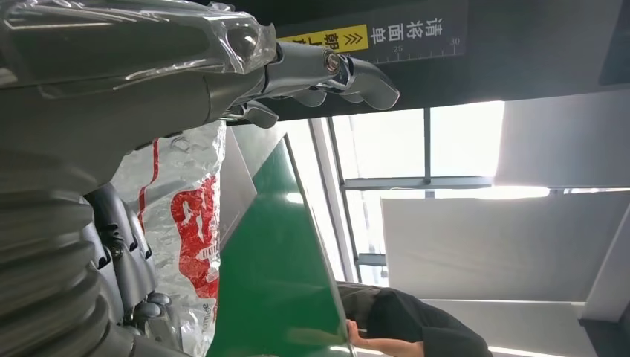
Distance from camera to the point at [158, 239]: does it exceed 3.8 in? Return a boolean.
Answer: True
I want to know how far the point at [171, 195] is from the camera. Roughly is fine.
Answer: The point at [171, 195] sits about 0.23 m away.
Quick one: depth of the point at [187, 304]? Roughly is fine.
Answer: 0.24 m, roughly.
